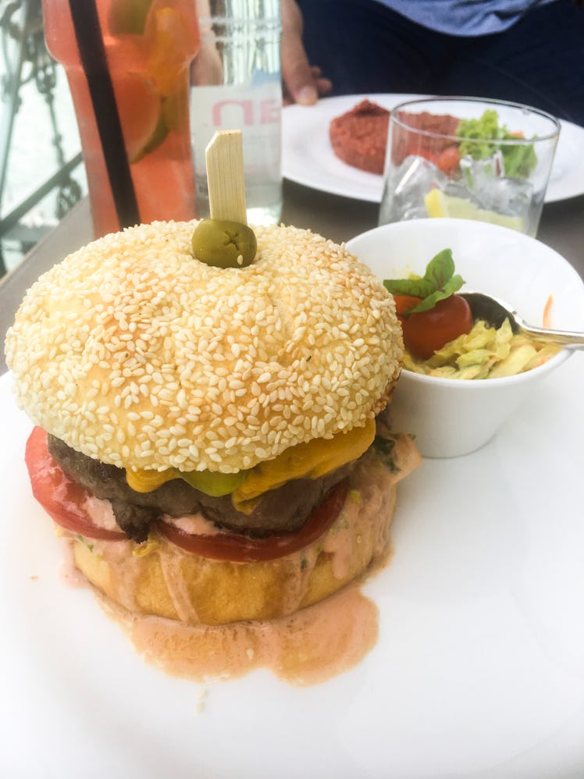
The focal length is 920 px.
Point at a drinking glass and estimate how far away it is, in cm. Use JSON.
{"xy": [468, 161], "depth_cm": 41.2}
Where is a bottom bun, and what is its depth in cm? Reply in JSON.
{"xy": [250, 581], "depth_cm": 28.7}
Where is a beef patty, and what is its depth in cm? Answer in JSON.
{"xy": [191, 499], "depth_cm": 27.7}
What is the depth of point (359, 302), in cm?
28.4
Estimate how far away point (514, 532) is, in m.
0.32
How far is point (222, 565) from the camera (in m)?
0.29
